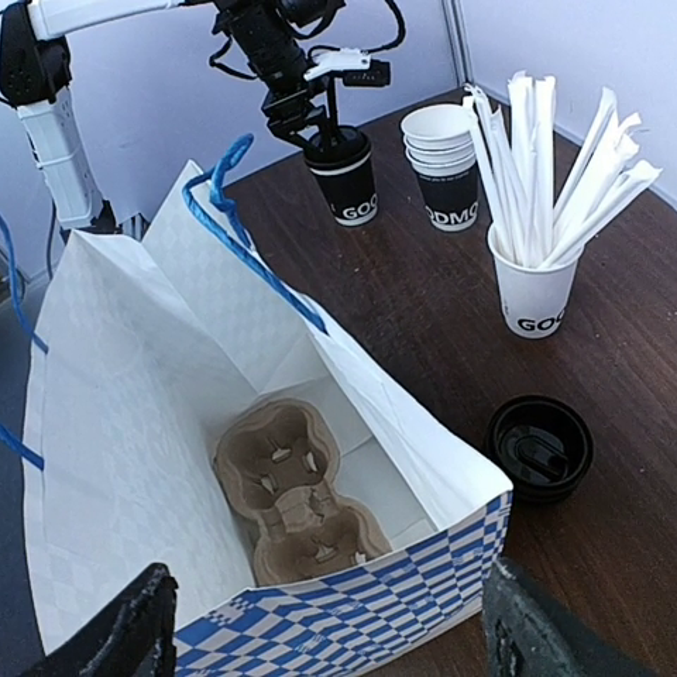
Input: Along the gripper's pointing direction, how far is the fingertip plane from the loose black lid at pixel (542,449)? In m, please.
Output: 0.225 meters
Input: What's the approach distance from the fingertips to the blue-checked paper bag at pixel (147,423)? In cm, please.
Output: 18.2 centimeters
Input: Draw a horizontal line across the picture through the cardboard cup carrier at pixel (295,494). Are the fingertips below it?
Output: yes
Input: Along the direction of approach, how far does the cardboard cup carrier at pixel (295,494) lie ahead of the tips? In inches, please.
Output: 9.1 inches
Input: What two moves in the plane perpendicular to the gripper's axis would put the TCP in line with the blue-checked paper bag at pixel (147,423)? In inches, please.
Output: left: 4.6 inches, down: 3.2 inches
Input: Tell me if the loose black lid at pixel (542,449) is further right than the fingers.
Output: yes
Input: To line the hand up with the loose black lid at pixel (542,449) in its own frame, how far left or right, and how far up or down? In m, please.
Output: right: 0.175 meters, down: 0.139 meters
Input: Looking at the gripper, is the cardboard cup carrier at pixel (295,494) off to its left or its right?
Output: left
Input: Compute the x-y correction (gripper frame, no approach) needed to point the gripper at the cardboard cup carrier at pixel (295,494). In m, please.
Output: left: 0.025 meters, down: 0.183 meters
